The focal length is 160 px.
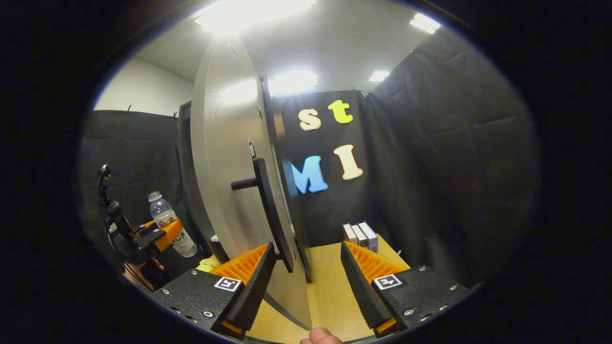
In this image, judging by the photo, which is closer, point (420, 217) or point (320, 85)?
point (420, 217)

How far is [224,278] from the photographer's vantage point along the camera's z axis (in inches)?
2.50

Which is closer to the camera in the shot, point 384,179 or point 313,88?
point 384,179

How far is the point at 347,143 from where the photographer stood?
109.2 centimetres

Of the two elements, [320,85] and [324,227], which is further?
[320,85]

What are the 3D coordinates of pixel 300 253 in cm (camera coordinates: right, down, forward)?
(-2.1, 29.3, 44.9)

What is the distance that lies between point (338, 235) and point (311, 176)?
505mm

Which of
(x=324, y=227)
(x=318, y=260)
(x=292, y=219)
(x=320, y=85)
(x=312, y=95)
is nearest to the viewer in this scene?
(x=292, y=219)

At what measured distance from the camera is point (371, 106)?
41.45 inches

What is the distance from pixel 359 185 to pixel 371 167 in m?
0.175

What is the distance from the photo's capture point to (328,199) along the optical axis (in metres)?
0.999

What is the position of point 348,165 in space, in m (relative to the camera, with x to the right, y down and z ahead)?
(0.293, -0.082, 1.056)

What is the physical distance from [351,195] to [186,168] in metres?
0.957

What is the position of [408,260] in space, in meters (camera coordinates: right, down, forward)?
(0.694, 0.659, 0.720)

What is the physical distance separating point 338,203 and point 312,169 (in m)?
0.309

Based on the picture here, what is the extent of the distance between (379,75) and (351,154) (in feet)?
8.321

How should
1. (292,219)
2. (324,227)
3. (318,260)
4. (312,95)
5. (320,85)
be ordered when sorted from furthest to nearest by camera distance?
(320,85)
(312,95)
(324,227)
(318,260)
(292,219)

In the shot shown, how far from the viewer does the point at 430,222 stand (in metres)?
0.638

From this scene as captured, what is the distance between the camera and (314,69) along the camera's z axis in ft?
6.329

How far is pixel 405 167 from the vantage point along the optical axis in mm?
827

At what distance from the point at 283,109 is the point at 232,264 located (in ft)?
4.168

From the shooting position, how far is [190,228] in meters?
0.815

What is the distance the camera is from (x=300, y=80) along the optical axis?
7.120ft
